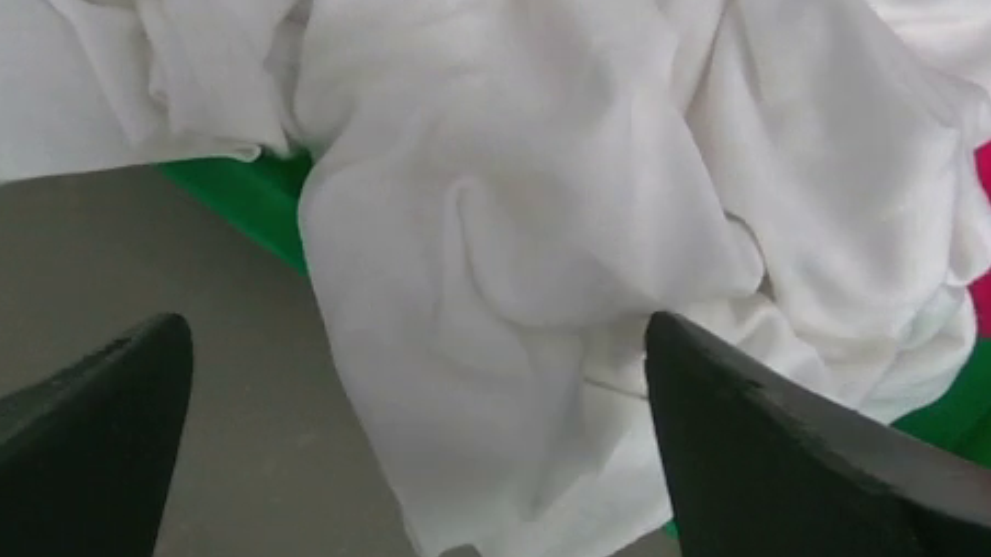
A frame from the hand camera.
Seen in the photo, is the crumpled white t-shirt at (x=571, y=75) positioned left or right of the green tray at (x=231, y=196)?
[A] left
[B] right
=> B
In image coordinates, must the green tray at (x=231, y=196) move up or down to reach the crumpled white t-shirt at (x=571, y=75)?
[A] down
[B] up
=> B
